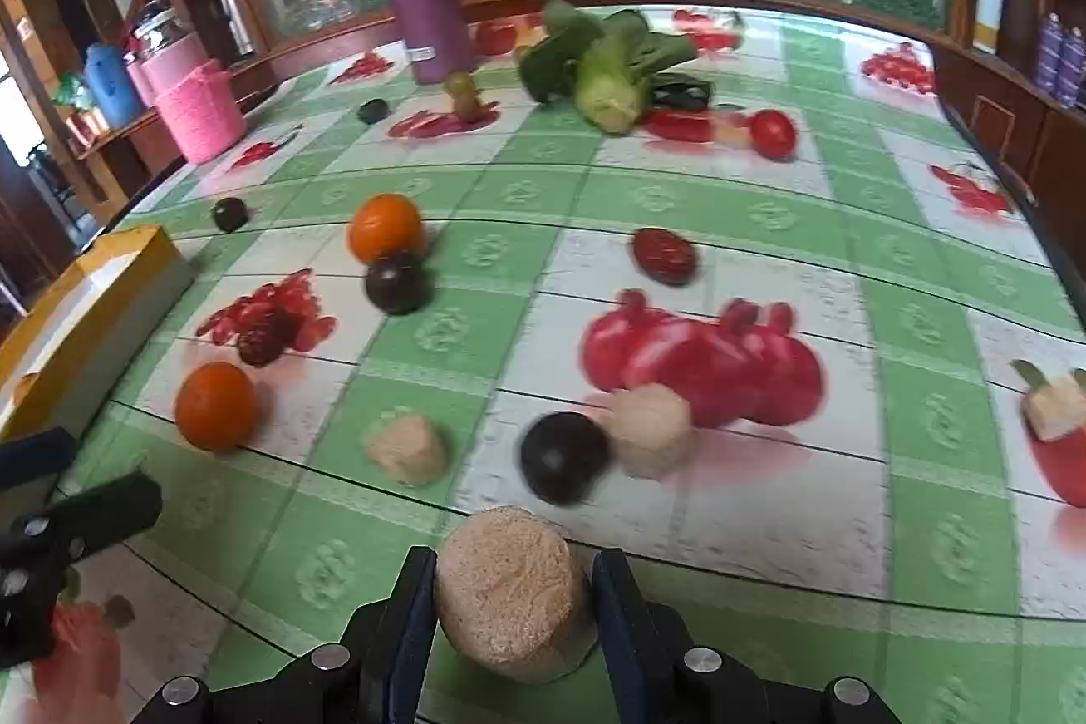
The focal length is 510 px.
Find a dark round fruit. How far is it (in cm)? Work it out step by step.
Pixel: (562, 450)
Edges: (535, 494), (588, 418)
Apparent span = sqrt((588 - 535)^2 + (494 - 418)^2) = 93 px
True span: about 2.5 cm
Depth = focal length * true span / apparent span = 510 * 2.5 / 93 = 13.7 cm
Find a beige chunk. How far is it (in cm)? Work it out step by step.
Pixel: (512, 596)
Edges: (440, 620), (581, 575)
Apparent span = sqrt((581 - 440)^2 + (620 - 575)^2) = 148 px
True span: about 3.2 cm
Depth = focal length * true span / apparent span = 510 * 3.2 / 148 = 11.0 cm
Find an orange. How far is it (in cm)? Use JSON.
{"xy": [216, 405], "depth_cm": 16.5}
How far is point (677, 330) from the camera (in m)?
0.175
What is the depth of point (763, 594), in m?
0.120
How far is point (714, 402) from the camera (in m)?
0.156
